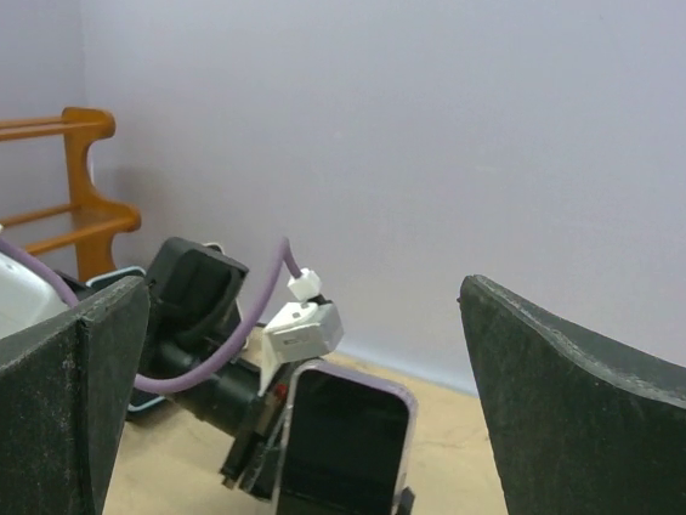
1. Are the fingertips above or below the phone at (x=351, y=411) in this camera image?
Above
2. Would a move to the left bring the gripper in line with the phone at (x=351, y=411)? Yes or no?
No
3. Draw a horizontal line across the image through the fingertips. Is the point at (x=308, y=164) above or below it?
Above
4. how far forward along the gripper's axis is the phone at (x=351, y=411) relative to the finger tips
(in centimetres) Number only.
2.6
